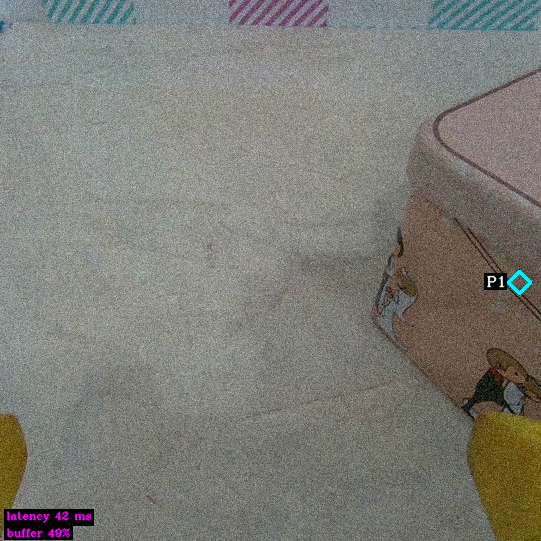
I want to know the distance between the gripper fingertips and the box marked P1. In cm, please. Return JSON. {"value_cm": 7.9}
